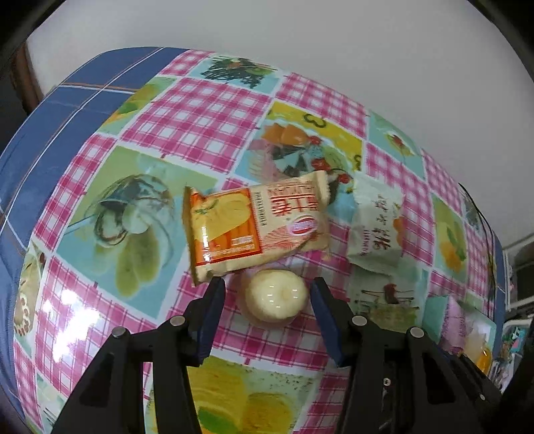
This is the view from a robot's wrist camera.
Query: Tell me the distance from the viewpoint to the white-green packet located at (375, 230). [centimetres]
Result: 15.2 cm.
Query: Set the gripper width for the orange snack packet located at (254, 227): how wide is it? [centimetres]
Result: 4.9 cm.
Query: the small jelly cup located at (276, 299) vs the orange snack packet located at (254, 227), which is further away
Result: The orange snack packet.
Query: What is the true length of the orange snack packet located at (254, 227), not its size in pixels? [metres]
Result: 0.089 m.
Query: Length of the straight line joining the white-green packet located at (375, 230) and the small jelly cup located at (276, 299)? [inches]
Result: 4.2 in.
